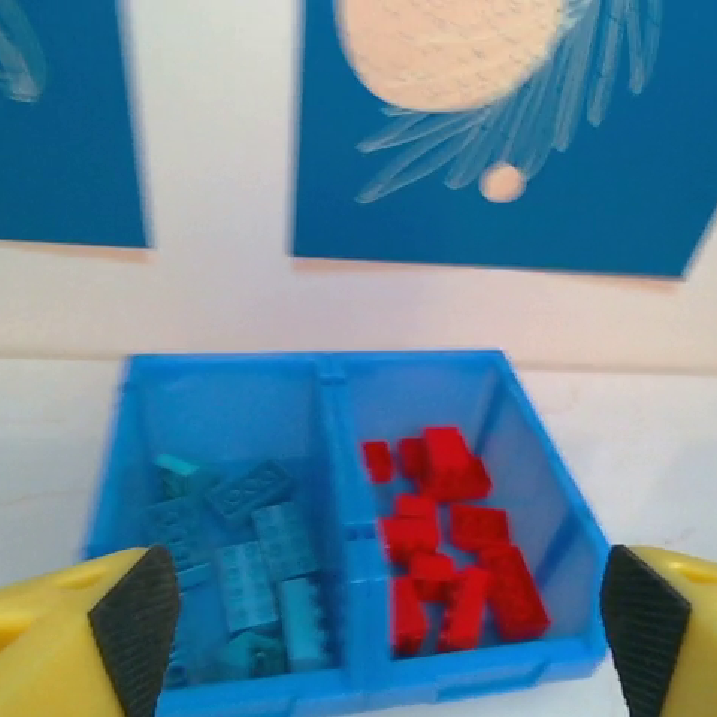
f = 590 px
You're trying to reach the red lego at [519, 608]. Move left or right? right
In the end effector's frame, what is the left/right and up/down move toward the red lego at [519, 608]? 9.5 centimetres to the right, 26.3 centimetres down
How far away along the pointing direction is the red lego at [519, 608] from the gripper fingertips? 22.4 centimetres
